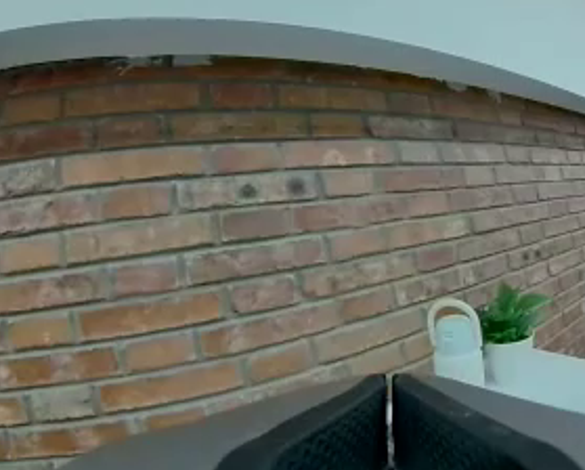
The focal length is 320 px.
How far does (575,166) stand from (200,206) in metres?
1.276

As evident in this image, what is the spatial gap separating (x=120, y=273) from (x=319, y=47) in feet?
1.745

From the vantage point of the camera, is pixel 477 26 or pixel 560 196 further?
pixel 560 196

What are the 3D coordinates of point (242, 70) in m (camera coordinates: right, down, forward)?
(-0.111, -0.320, 0.598)

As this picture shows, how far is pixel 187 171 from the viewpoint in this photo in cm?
57.1

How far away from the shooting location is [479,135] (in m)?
0.745

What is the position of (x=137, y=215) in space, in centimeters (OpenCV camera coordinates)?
(-26.9, -3.3, 55.3)

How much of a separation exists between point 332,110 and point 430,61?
0.248 metres

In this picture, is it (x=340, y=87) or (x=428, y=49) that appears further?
(x=340, y=87)

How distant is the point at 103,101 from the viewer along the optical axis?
0.548 m

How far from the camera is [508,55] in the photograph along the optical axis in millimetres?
596

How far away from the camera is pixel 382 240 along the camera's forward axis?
2.101 feet

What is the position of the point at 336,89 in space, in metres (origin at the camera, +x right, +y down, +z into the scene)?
(0.083, -0.313, 0.641)

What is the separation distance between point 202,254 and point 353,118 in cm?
40.7

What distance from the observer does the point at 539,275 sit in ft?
2.532

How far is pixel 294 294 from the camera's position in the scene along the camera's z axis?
23.39 inches

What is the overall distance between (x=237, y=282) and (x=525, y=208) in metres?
0.820

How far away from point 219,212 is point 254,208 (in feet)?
0.207

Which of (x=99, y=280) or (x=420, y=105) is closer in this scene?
(x=99, y=280)

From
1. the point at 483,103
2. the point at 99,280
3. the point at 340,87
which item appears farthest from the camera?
the point at 483,103

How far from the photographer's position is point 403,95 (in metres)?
0.686

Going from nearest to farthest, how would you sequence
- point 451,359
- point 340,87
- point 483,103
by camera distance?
1. point 451,359
2. point 340,87
3. point 483,103

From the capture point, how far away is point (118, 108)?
1.814 feet
